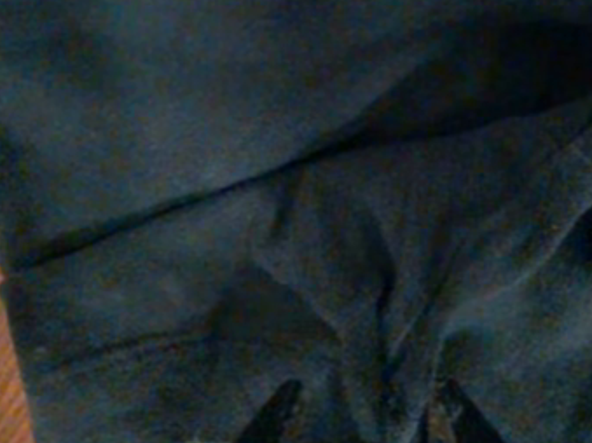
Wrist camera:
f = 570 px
### you're the gripper. is the dark cloth seen at (x=381, y=145) less than 8.6 centimetres from your fingertips?
yes

